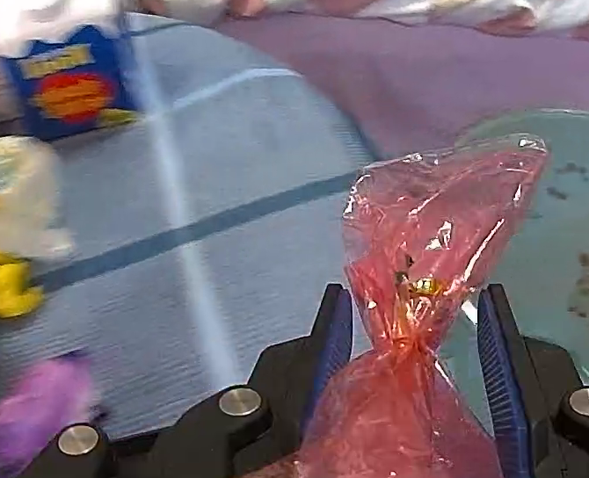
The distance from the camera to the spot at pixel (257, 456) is 8cm.
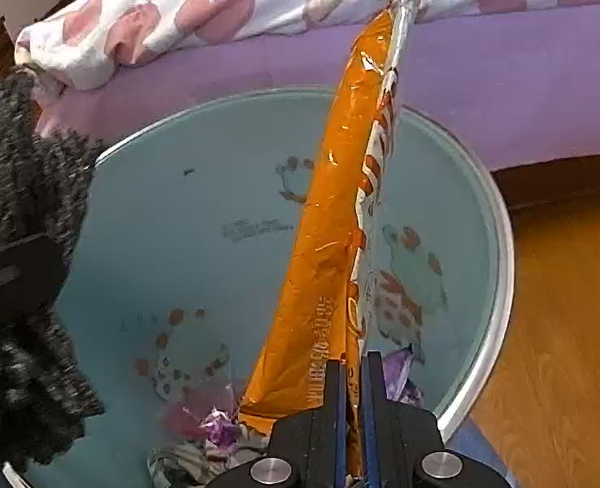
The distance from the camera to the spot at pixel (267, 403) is 13cm.
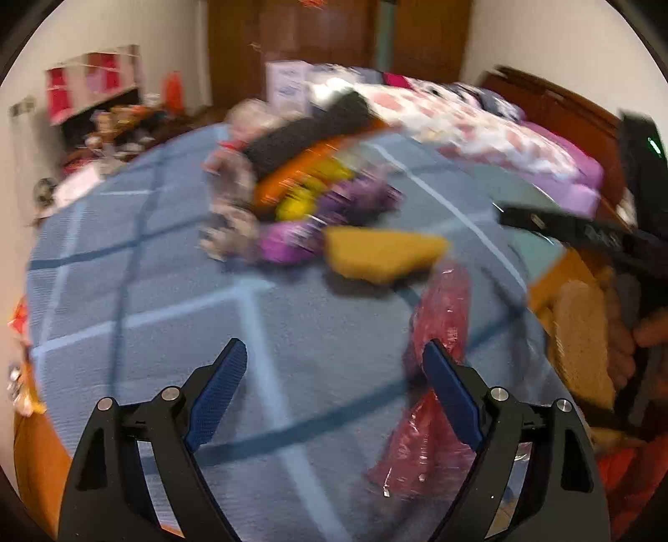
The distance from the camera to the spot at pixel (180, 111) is 145cm.
